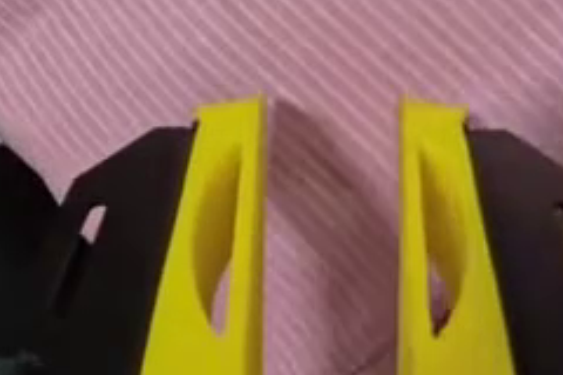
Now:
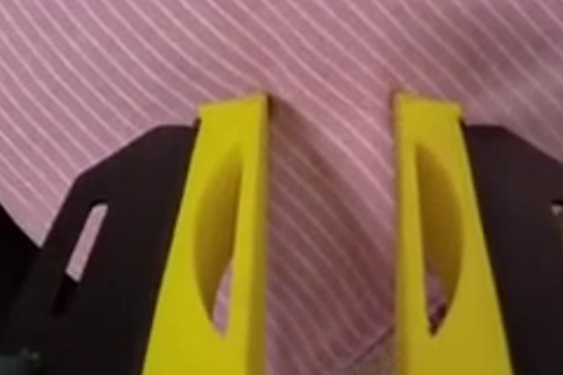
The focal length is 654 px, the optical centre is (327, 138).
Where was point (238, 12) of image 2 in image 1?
[269, 35]
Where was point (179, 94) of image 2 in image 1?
hidden
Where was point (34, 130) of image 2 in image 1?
[97, 143]
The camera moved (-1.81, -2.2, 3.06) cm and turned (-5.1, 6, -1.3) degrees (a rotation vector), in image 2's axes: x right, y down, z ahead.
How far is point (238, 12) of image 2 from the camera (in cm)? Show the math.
Match in image 1: (269, 35)
Lens distortion: small
Without the rotation = (269, 35) rotated by (5.1, -6, 1.3) degrees = (200, -30)
Shift in y = -30 - 12 = -42 px
Pixels from centre = -30 - 138 = -168 px
Depth = (focal length * move down - pixels from centre * move ahead) / shift = (654 * (-2.2) - (-168) * 3.06) / (-42) = (-1438.8 - (-514.08)) / (-42) = -924.72 / (-42) = 22.0 cm
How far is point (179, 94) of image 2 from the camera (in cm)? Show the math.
Match in image 1: hidden, so can't triangulate
Depth by eye ≈ 22.7 cm
